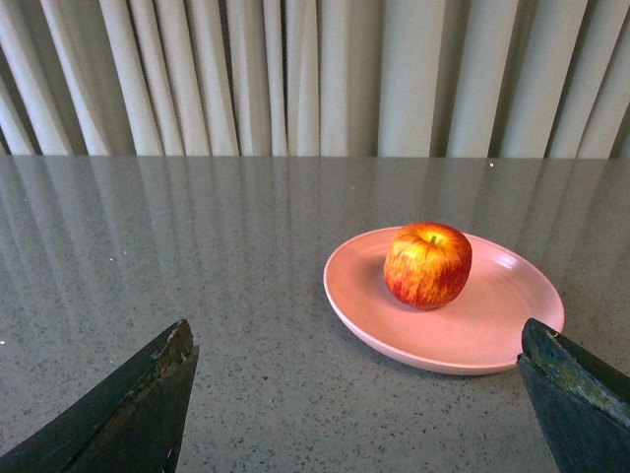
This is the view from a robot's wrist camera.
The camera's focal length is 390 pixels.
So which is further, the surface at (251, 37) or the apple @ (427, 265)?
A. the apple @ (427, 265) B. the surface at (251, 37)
B.
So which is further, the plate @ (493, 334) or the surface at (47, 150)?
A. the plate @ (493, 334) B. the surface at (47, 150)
B.
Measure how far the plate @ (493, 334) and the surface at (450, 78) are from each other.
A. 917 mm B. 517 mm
B.
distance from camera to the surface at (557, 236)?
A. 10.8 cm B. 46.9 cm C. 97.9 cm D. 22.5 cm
B.
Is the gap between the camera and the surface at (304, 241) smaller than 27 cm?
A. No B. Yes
A.
